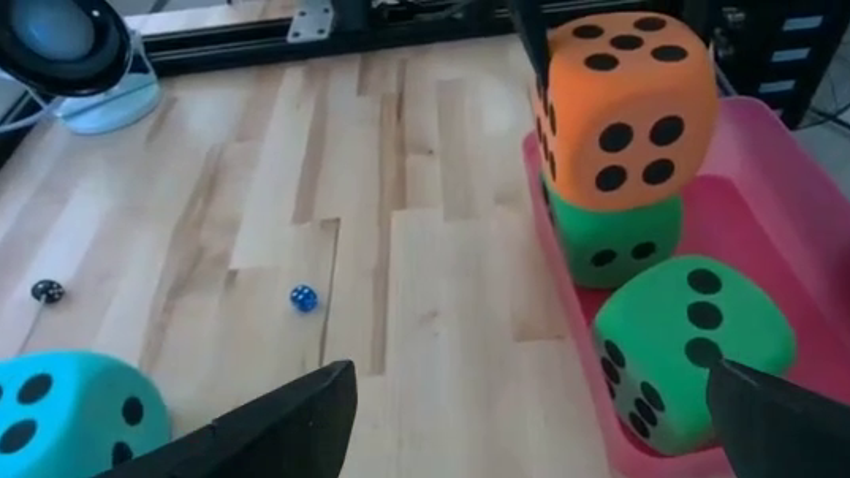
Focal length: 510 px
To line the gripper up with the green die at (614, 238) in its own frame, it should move 3 in to the right and 1 in down.
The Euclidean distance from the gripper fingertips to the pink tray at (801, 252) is 13 in.
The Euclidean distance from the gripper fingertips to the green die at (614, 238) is 9 in.
